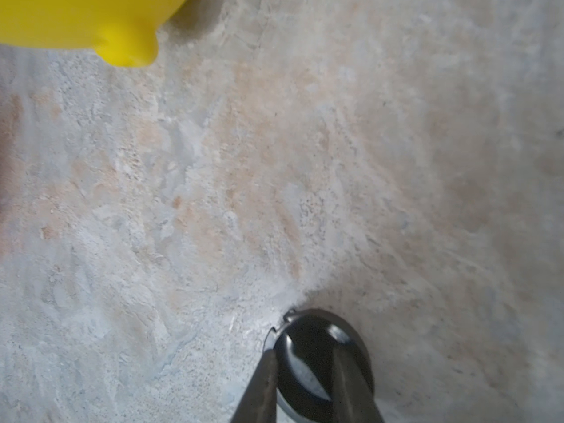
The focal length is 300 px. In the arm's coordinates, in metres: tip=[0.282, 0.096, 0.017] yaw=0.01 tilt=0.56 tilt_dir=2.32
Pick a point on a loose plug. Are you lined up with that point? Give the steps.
Loose plug: at (316, 327)
Spot straight below the gripper: (306, 362)
Gap right in the picture ≈ 0.003 m
Gap up in the picture ≈ 0.010 m
Picture right, in the arm's axes = (cos(yaw), sin(yaw)) = (cos(0.01), sin(0.01)) = (1.000, 0.010)
Picture up, in the arm's axes = (-sin(yaw), cos(yaw)) = (-0.010, 1.000)
Move = gap right · picture right + gap up · picture up = 0.003 · (1.000, 0.010) + 0.010 · (-0.010, 1.000) = (0.003, 0.010) m
Target = tip + move = (0.282, 0.096) + (0.003, 0.010) = (0.285, 0.106) m
Distance to move = √(0.003² + 0.010²) = 0.010 m
Lined up (within 0.02 m)? 0.010 < 0.02, so yes
